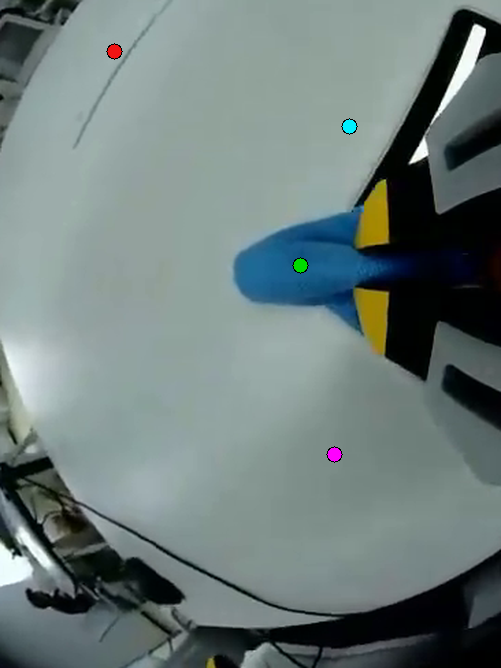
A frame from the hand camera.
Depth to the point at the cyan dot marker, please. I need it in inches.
4.8 in
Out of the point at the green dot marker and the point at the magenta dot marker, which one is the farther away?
The point at the magenta dot marker
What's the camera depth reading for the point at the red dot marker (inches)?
7.9 in
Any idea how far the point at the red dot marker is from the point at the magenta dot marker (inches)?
18.9 in
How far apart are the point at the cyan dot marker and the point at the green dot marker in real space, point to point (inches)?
3.5 in
